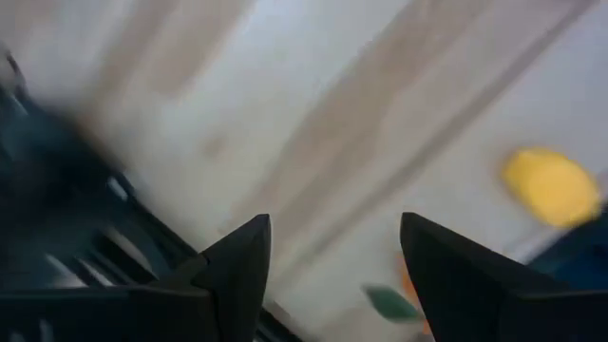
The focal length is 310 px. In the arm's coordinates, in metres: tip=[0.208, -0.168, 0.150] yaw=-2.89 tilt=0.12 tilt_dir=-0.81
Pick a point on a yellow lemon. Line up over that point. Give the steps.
Yellow lemon: at (552, 184)
Where the gripper would land: (330, 150)
Gap right in the picture ≈ 0.159 m
Gap up in the picture ≈ -0.016 m
Picture right, in the arm's axes = (cos(yaw), sin(yaw)) = (cos(-2.89), sin(-2.89)) = (-0.969, -0.249)
Picture up, in the arm's axes = (-sin(yaw), cos(yaw)) = (0.249, -0.969)
Move = gap right × picture right + gap up × picture up = 0.159 × (-0.969, -0.249) + (-0.016) × (0.249, -0.969) = (-0.158, -0.024) m
Target = tip + move = (0.208, -0.168) + (-0.158, -0.024) = (0.050, -0.192) m
Distance to move = √((-0.158)² + (-0.024)²) = 0.160 m
Lined up already (within 0.02 m)? 0.160 ≥ 0.02, so no
